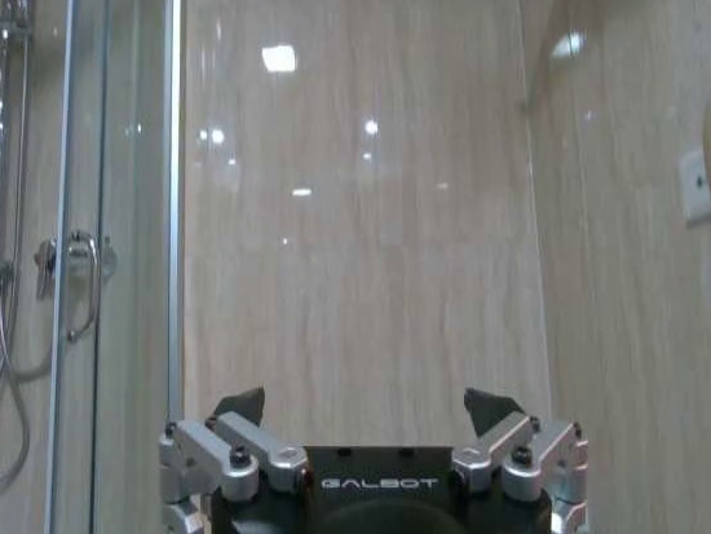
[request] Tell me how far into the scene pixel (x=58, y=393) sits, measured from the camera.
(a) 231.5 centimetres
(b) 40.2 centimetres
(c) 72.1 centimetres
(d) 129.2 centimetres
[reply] c
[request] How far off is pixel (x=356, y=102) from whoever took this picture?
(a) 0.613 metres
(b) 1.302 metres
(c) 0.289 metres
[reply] b
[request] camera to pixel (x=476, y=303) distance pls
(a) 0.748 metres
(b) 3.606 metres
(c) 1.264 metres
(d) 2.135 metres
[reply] c
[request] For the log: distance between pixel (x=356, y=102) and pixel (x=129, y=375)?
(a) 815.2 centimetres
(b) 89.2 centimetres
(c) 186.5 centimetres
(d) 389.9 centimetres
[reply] b
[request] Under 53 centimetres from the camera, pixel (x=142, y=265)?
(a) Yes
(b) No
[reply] b
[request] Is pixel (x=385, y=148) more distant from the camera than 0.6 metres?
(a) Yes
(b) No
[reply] a
